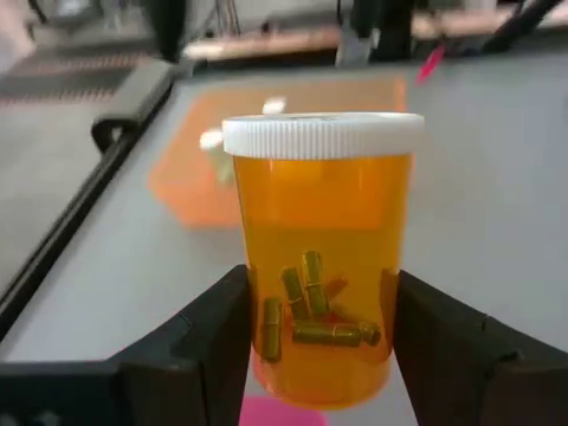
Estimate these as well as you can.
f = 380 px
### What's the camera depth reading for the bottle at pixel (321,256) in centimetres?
8.1 centimetres or so.

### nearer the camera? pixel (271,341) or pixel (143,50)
Pixel (271,341) is nearer.

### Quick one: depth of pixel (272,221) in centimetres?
8.2 centimetres or so.

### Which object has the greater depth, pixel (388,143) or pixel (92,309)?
Pixel (92,309) is farther.

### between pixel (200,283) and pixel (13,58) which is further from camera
I think pixel (13,58).

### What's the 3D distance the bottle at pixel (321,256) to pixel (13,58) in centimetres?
The distance is about 443.3 centimetres.

